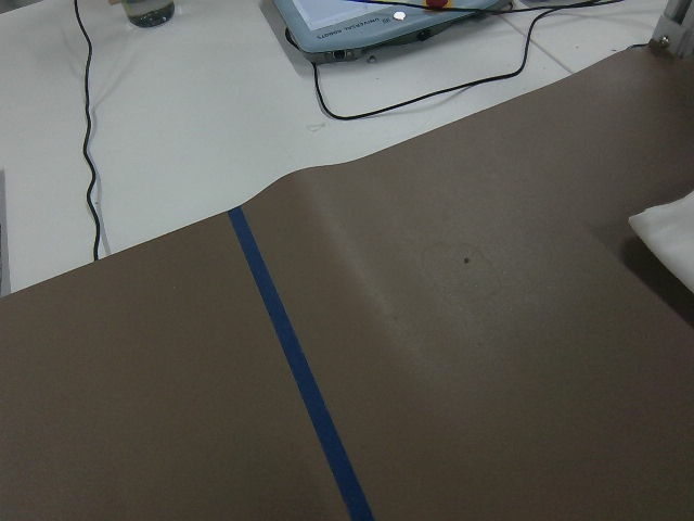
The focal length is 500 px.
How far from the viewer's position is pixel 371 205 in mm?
348

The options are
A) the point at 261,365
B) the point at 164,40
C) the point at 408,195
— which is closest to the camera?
the point at 261,365

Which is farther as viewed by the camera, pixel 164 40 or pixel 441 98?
pixel 164 40

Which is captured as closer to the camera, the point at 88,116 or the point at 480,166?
the point at 480,166

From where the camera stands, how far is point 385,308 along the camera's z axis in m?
0.301

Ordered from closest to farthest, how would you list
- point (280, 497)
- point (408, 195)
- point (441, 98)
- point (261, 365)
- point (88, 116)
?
1. point (280, 497)
2. point (261, 365)
3. point (408, 195)
4. point (441, 98)
5. point (88, 116)

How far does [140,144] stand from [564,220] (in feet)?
1.514

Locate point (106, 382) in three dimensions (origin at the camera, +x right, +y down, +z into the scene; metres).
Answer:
(-0.140, 0.069, 0.293)

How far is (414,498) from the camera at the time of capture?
241 millimetres

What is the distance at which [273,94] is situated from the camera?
60.0 cm

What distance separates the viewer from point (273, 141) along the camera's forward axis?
55.3cm

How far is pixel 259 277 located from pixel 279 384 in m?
0.074

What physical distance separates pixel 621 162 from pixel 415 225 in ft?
0.500

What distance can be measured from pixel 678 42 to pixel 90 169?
57.0 centimetres

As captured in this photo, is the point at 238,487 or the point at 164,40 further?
the point at 164,40

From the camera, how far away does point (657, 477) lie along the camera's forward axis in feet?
0.774

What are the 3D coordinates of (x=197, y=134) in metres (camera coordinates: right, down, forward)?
(-0.170, -0.147, 0.573)

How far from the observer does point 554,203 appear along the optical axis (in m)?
0.335

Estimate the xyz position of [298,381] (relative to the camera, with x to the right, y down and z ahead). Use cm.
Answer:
(-2.7, 6.6, 28.1)

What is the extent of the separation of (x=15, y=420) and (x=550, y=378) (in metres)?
0.298

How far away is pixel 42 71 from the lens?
680 millimetres

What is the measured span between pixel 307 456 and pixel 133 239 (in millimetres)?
324

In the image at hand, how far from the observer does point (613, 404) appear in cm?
25.7
